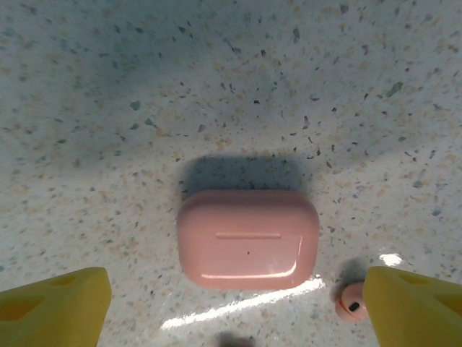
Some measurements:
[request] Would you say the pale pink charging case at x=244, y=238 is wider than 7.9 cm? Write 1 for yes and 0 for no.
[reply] 0
